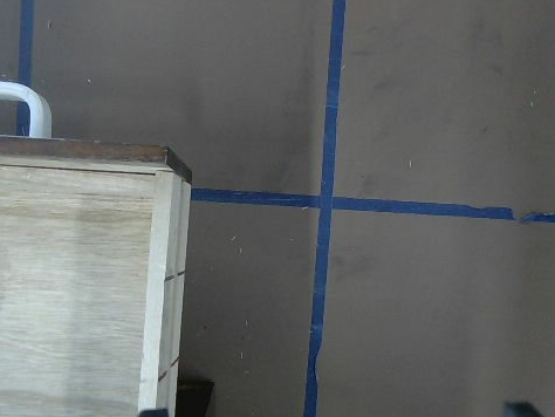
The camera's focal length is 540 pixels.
So which is further, the point at (x=52, y=191) or the point at (x=360, y=374)? Answer in JSON.
=> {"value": "point at (x=360, y=374)"}
Looking at this photo, what's the depth of the point at (x=512, y=226), in cm? A rough figure will do. Answer in JSON.
=> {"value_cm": 43}
Say the depth of the point at (x=334, y=191). (in cm) A rough figure will do. Answer in JSON.
=> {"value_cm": 43}
Along the viewing direction, how far away is the point at (x=148, y=42), in cm? A rough figure will do. Answer in JSON.
=> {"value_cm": 42}
What depth would a depth sensor at the camera report for the point at (x=532, y=20), in cm? A rough figure will do. Answer in JSON.
=> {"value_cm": 42}
what depth is the point at (x=385, y=381) at
(in cm) A rough figure will do. Answer in JSON.
=> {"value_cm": 44}
